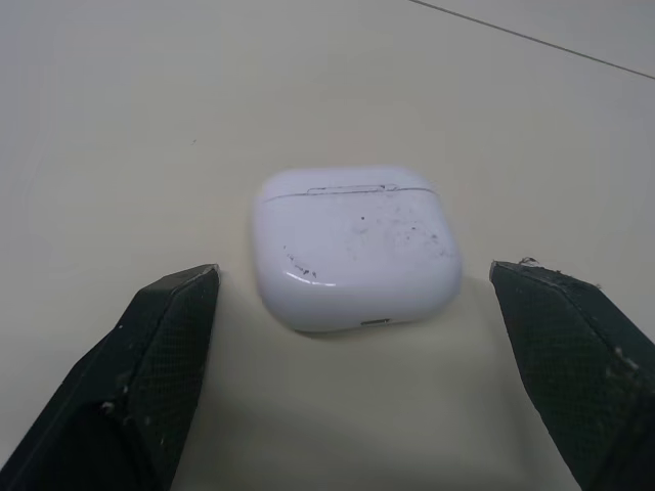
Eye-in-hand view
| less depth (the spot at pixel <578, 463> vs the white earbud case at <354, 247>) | spot at pixel <578, 463> |
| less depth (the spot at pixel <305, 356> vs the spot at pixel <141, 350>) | spot at pixel <141, 350> |
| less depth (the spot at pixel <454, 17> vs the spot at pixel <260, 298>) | spot at pixel <260, 298> |
